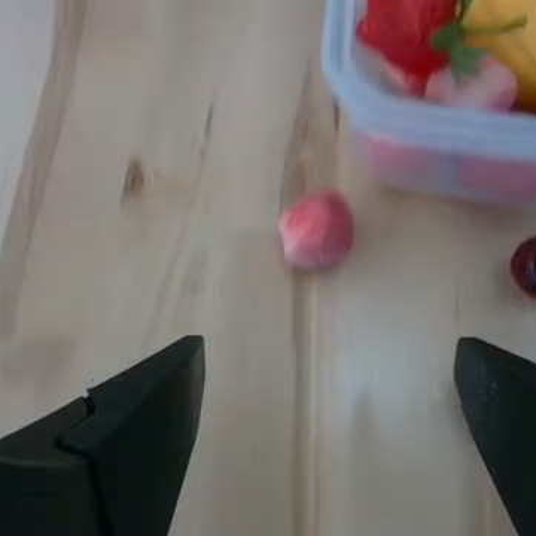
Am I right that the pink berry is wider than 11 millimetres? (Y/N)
Y
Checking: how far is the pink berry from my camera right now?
Looks like 170 millimetres.
